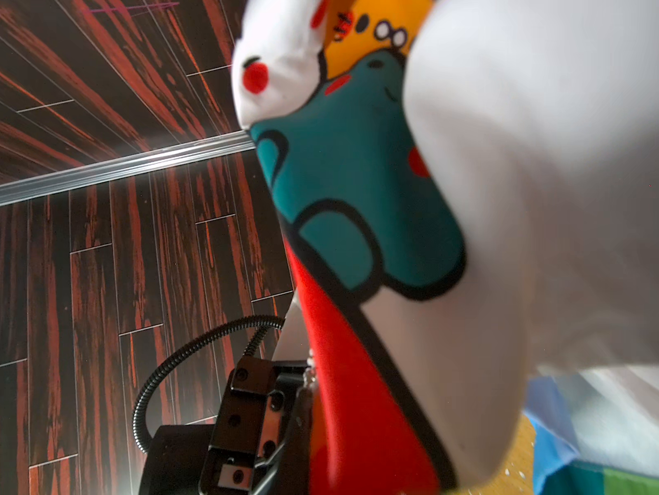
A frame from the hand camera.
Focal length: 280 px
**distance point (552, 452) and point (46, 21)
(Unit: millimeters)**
Approx. 712 mm.

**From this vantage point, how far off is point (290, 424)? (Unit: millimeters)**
Approx. 77 mm.

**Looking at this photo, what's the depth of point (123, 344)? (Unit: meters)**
Approx. 0.67 m.

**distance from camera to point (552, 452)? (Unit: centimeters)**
Approx. 12 cm.

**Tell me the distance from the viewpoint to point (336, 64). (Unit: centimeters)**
Approx. 8 cm.

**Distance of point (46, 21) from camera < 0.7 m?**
Yes.

